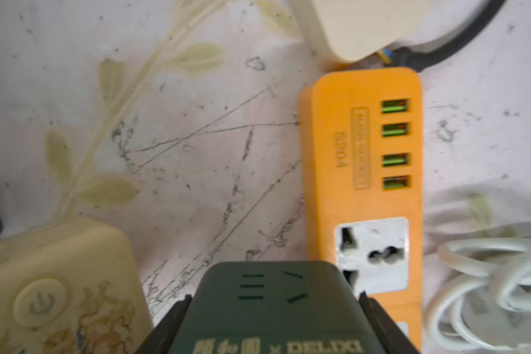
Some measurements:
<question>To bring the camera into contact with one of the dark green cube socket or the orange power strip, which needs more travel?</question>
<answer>the orange power strip</answer>
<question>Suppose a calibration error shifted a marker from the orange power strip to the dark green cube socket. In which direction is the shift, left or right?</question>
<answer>left</answer>
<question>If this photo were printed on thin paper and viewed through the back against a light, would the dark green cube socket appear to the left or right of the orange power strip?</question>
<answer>right</answer>
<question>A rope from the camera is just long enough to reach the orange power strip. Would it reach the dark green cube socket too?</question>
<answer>yes</answer>
